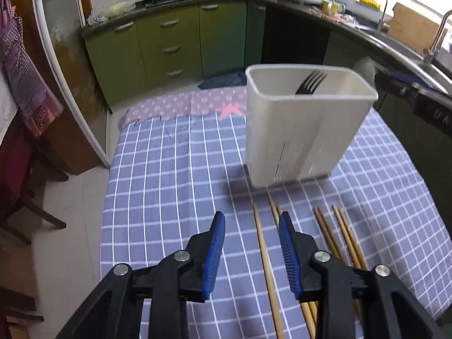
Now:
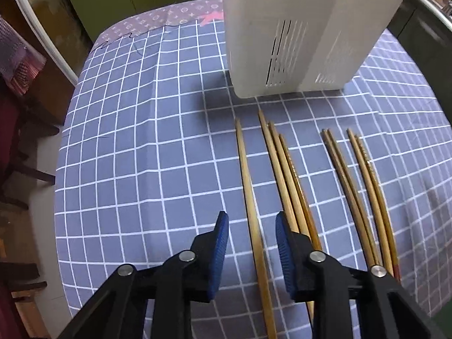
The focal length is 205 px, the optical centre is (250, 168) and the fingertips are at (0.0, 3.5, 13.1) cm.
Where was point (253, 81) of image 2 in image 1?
[266, 178]
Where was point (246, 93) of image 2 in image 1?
[259, 184]
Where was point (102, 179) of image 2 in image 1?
[150, 241]
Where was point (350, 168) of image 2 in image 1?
[334, 232]
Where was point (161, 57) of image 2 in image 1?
[191, 147]
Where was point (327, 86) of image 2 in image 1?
[318, 173]
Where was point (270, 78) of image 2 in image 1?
[277, 175]
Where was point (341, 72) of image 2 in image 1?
[327, 163]
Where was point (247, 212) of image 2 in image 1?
[264, 266]
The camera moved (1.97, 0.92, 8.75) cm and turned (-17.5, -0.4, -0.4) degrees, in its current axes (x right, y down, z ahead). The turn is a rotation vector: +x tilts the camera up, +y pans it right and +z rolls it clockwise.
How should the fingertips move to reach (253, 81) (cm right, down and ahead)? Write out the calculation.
Match in image 1: (266, 178)
Lens distortion: too large to triangulate
Estimated depth ~ 17.7 cm
Right of the camera ~ 0.2 cm
Down from the camera ~ -8.0 cm
From the fingertips = (right, down, depth) - fingertips = (0.2, -8.0, 17.7) - (0.0, 3.5, 13.1) = (0.2, -11.5, 4.6) cm
Is that point where the fingertips would close? no
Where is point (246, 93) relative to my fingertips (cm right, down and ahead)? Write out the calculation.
Match in image 1: (259, 184)
Lens distortion: too large to triangulate
Estimated depth ~ 19.5 cm
Right of the camera ~ -0.5 cm
Down from the camera ~ -7.5 cm
From the fingertips = (right, down, depth) - fingertips = (-0.5, -7.5, 19.5) - (0.0, 3.5, 13.1) = (-0.5, -11.0, 6.4) cm
Is that point where the fingertips would close? no
